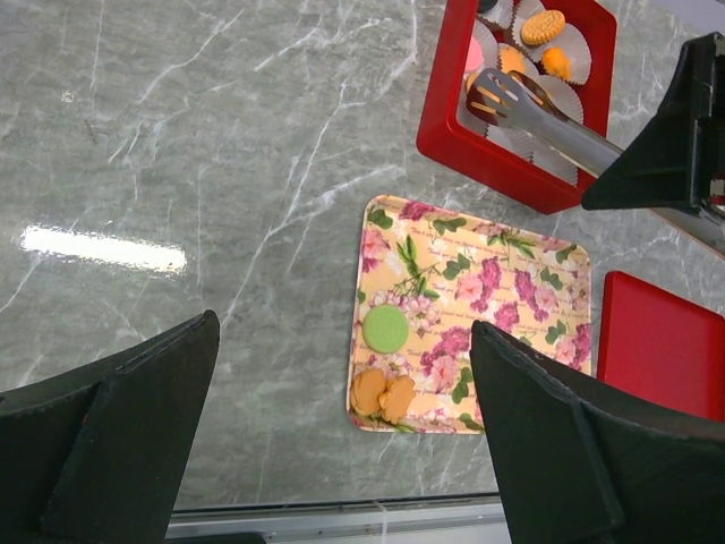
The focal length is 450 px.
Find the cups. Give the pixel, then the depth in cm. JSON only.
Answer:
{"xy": [580, 54], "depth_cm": 54.8}

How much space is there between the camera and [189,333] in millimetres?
126

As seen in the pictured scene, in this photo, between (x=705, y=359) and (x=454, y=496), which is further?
(x=705, y=359)

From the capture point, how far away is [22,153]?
0.314 metres

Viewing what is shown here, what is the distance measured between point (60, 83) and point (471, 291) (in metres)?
0.397

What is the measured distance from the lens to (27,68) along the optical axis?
1.055 feet

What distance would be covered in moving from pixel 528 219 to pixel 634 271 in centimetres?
19.1

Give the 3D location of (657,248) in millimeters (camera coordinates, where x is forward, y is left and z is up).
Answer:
(607, -411, 36)

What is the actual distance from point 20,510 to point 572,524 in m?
0.090

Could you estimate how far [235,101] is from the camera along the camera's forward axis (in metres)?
0.383

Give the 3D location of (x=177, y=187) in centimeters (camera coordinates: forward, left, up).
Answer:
(35.4, 14.7, 7.0)

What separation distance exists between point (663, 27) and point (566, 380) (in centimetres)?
83.9

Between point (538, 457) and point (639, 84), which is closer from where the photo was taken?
point (538, 457)

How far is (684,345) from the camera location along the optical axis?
0.602 m

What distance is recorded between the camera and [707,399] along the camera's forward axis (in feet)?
1.995

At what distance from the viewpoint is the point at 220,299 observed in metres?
0.357

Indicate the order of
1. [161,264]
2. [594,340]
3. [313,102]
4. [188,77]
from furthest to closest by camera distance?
[594,340] → [313,102] → [188,77] → [161,264]

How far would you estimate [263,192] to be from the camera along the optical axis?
0.383m
